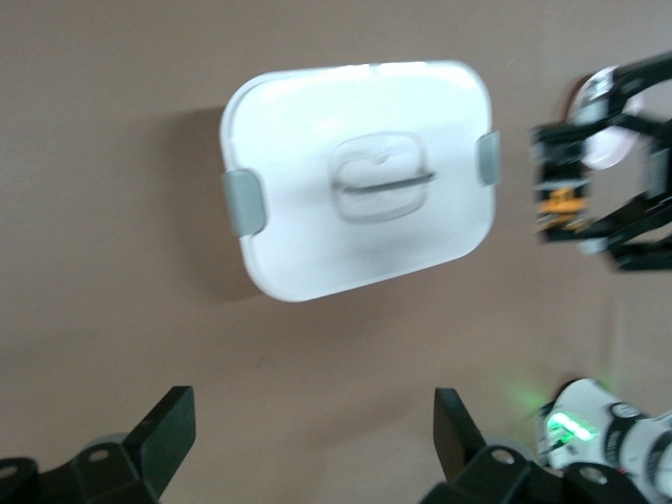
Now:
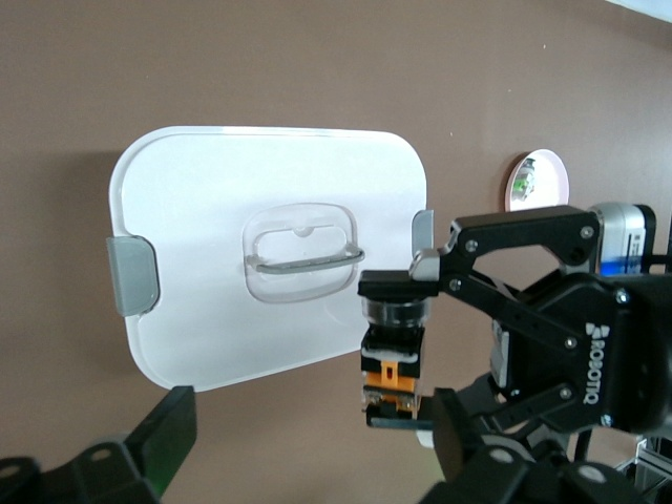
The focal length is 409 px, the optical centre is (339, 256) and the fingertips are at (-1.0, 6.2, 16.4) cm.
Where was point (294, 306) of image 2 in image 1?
[377, 225]
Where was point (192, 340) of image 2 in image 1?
[298, 254]
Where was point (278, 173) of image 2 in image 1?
[355, 108]
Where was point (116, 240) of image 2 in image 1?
[231, 174]
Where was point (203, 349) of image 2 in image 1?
[307, 262]
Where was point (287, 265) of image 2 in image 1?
[368, 188]
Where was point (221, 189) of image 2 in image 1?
[309, 125]
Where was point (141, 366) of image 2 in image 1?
[256, 280]
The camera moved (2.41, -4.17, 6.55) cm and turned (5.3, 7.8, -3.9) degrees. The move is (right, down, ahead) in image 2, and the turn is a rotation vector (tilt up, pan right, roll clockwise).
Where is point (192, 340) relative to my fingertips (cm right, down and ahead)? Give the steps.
In image 1: (298, 254)
Lens distortion: small
Without the rotation = (298, 254) rotated by (-5.3, -7.8, 3.9) degrees = (239, 288)
Disparity in y = 288 − 340 = -52 px
Pixels from centre = 288 − 256 = 32 px
Depth = (focal length × move down − pixels from centre × move ahead) ÷ disparity = (409 × (-4.17) − 32 × 6.55) ÷ (-52) = (-1705.53 − 209.6) ÷ (-52) = -1915.13 ÷ (-52) = 36.8 cm
Right of the camera = (x − centre x) × depth ÷ focal length = (192 − 339) × 36.8 ÷ 409 = -13.2 cm
Down from the camera = (y − centre y) × depth ÷ focal length = (340 − 256) × 36.8 ÷ 409 = 7.6 cm
Offset = (right, down, depth) − fingertips = (-13.2, 7.6, 36.8) − (-1.0, 6.2, 16.4) = (-12.2, 1.4, 20.4) cm
Between the fingers? no
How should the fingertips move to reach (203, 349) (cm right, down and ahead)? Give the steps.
In image 1: (307, 262)
Lens distortion: small
Without the rotation = (307, 262) rotated by (-5.3, -7.8, 3.9) degrees = (248, 296)
Disparity in y = 296 − 349 = -53 px
Pixels from centre = 296 − 256 = 40 px
Depth = (focal length × move down − pixels from centre × move ahead) ÷ disparity = (409 × (-4.17) − 40 × 6.55) ÷ (-53) = (-1705.53 − 262) ÷ (-53) = -1967.53 ÷ (-53) = 37.1 cm
Right of the camera = (x − centre x) × depth ÷ focal length = (203 − 339) × 37.1 ÷ 409 = -12.3 cm
Down from the camera = (y − centre y) × depth ÷ focal length = (349 − 256) × 37.1 ÷ 409 = 8.4 cm
Offset = (right, down, depth) − fingertips = (-12.3, 8.4, 37.1) − (-1.0, 6.2, 16.4) = (-11.3, 2.2, 20.7) cm
Between the fingers? no
